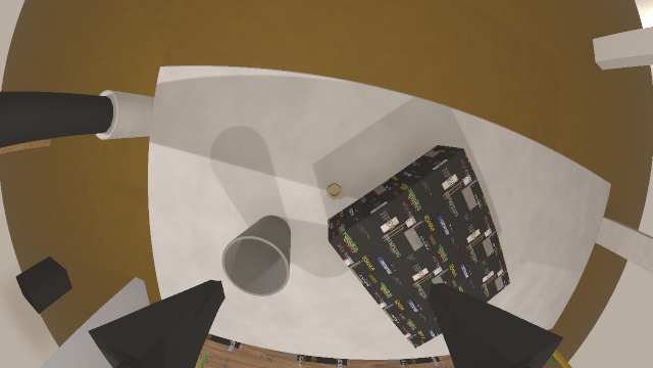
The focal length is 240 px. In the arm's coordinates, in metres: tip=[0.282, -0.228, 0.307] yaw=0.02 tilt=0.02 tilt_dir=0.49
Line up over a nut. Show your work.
Nut: pixel (336, 195)
Going straight down, the gripper lands at: (325, 188)
Error right in the image ≈ 0.015 m
Error up in the image ≈ -0.008 m
Image right, in the arm's axes = (cos(yaw), sin(yaw)) = (cos(0.02), sin(0.02)) = (1.000, 0.020)
Image up, in the arm's axes = (-sin(yaw), cos(yaw)) = (-0.020, 1.000)
Move = error right × image right + error up × image up = 0.015 × (1.000, 0.020) + (-0.008) × (-0.020, 1.000) = (0.015, -0.008) m
Target = tip + move = (0.282, -0.228) + (0.015, -0.008) = (0.297, -0.236) m
Distance to move = √(0.015² + (-0.008)²) = 0.017 m
Lined up before moving (within 0.02 m)? 0.017 < 0.02, so yes
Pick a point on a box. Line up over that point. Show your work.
Box: pixel (421, 240)
Going straight down, the gripper lands at: (325, 188)
Error right in the image ≈ 0.116 m
Error up in the image ≈ -0.047 m
Image right, in the arm's axes = (cos(yaw), sin(yaw)) = (cos(0.02), sin(0.02)) = (1.000, 0.020)
Image up, in the arm's axes = (-sin(yaw), cos(yaw)) = (-0.020, 1.000)
Move = error right × image right + error up × image up = 0.116 × (1.000, 0.020) + (-0.047) × (-0.020, 1.000) = (0.117, -0.045) m
Target = tip + move = (0.282, -0.228) + (0.117, -0.045) = (0.399, -0.273) m
Distance to move = √(0.117² + (-0.045)²) = 0.125 m
Lined up before moving (within 0.02 m)? 0.125 ≥ 0.02, so no
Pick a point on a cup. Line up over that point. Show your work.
Cup: pixel (259, 258)
Going straight down, the gripper lands at: (325, 188)
Error right in the image ≈ -0.091 m
Error up in the image ≈ -0.092 m
Image right, in the arm's axes = (cos(yaw), sin(yaw)) = (cos(0.02), sin(0.02)) = (1.000, 0.020)
Image up, in the arm's axes = (-sin(yaw), cos(yaw)) = (-0.020, 1.000)
Move = error right × image right + error up × image up = -0.091 × (1.000, 0.020) + (-0.092) × (-0.020, 1.000) = (-0.089, -0.094) m
Target = tip + move = (0.282, -0.228) + (-0.089, -0.094) = (0.193, -0.322) m
Distance to move = √((-0.089)² + (-0.094)²) = 0.129 m
Lined up before moving (within 0.02 m)? 0.129 ≥ 0.02, so no
